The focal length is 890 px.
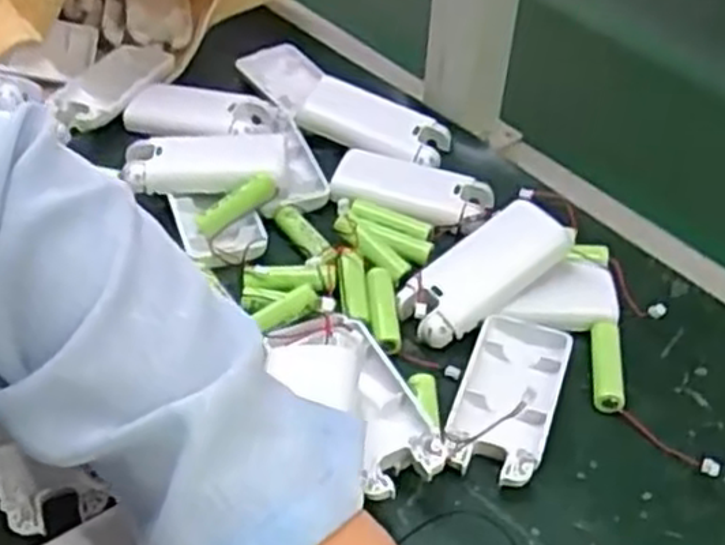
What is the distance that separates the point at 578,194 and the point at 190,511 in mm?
348

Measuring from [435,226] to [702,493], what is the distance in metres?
0.202

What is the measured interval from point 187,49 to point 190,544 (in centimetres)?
42.3

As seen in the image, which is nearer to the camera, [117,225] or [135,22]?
[117,225]

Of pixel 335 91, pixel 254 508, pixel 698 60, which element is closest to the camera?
pixel 254 508

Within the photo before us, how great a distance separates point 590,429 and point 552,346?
48 millimetres

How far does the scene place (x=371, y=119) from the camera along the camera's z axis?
0.564 m

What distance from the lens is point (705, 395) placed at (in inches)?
17.19

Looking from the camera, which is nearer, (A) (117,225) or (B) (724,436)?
(A) (117,225)

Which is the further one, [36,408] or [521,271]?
[521,271]

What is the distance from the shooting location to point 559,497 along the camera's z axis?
0.398m

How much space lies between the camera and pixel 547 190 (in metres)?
0.535

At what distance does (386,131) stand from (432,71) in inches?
2.09

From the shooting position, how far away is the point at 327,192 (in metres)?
0.521

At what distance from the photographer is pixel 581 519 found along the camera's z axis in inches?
15.26

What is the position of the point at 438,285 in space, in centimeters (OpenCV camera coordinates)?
(3.9, 0.7, 46.0)

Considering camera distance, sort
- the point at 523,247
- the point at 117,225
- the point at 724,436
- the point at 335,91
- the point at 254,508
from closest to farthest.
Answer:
1. the point at 254,508
2. the point at 117,225
3. the point at 724,436
4. the point at 523,247
5. the point at 335,91

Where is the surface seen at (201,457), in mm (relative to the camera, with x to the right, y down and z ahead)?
(-51, 58, 277)

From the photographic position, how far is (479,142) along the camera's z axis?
560 mm

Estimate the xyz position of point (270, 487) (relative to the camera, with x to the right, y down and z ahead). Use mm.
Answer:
(-29, 68, 279)

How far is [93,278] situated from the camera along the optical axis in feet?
0.988

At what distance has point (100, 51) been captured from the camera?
0.623m

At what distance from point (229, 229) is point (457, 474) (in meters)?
0.194
